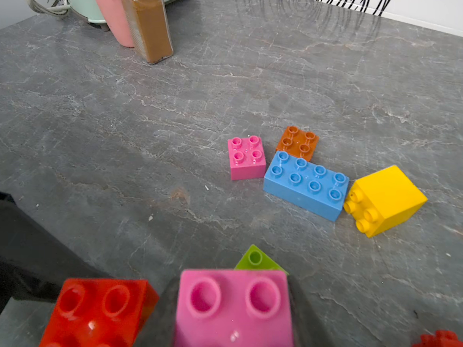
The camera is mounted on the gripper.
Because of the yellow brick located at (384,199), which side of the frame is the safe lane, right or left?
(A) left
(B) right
A
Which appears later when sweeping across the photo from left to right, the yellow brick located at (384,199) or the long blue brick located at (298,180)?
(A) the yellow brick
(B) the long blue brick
A
